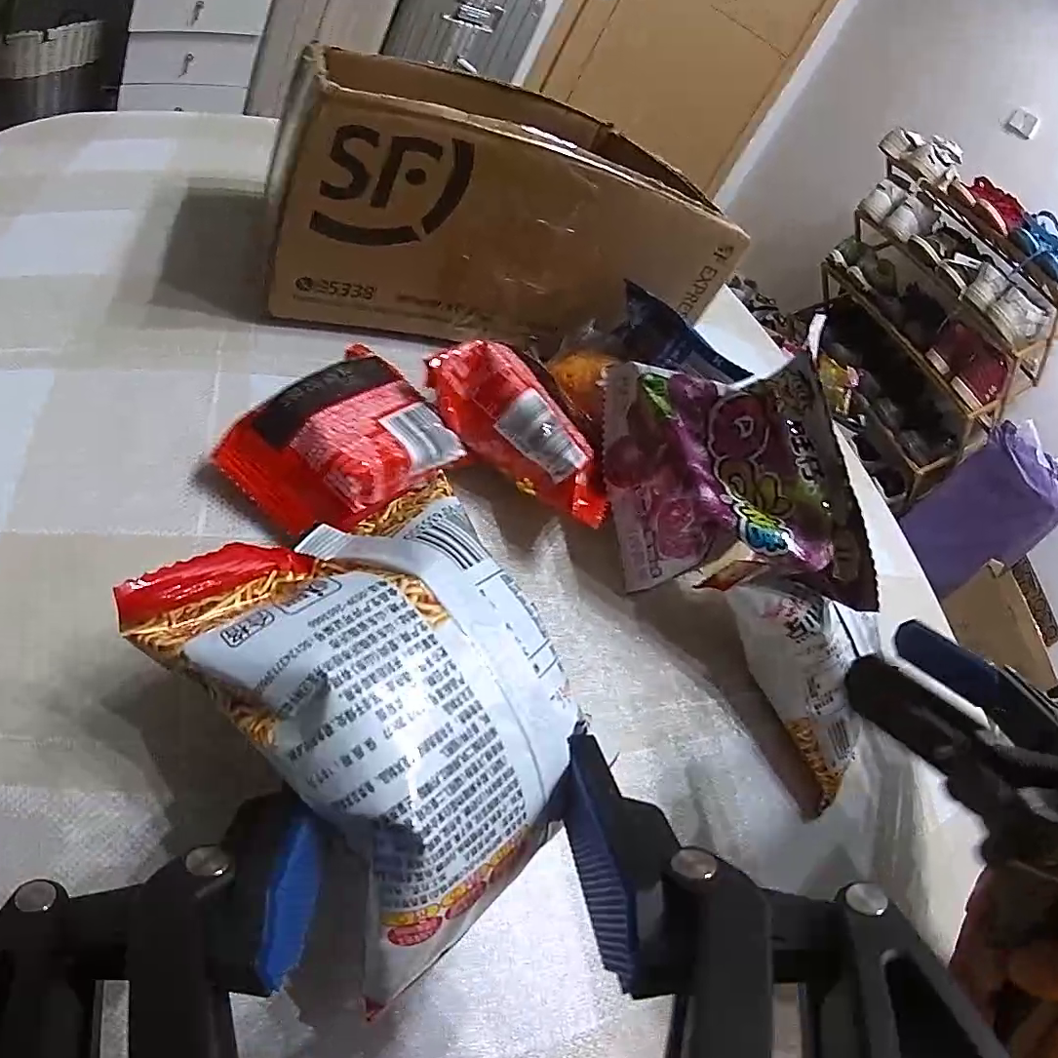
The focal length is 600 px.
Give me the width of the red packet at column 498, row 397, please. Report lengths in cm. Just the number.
3.2

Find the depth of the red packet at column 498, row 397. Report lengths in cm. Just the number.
19.7

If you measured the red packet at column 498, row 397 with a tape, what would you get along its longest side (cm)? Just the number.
8.2

